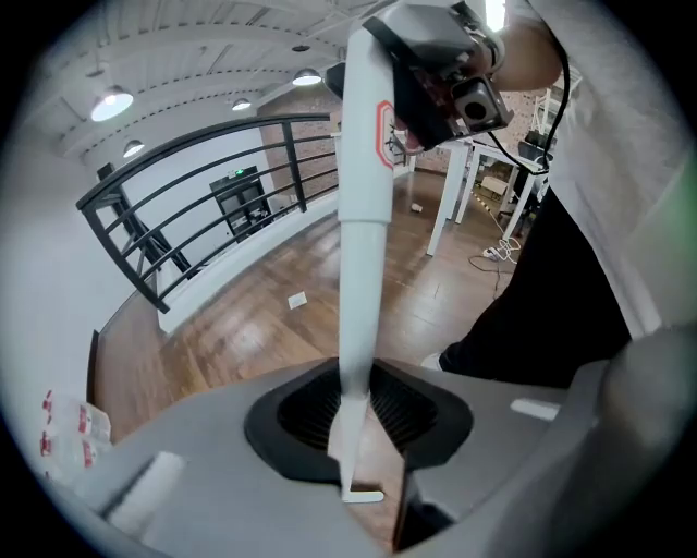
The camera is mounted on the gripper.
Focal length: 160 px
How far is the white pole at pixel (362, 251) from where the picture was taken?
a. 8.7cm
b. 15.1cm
a. 8.7cm

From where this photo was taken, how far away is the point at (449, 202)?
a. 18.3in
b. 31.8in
b. 31.8in

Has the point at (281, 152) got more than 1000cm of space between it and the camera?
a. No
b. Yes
a. No

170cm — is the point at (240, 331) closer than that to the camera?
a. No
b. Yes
b. Yes

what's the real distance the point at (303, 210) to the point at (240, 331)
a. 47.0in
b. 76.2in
a. 47.0in

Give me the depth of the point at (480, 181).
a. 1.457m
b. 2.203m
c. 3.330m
b. 2.203m

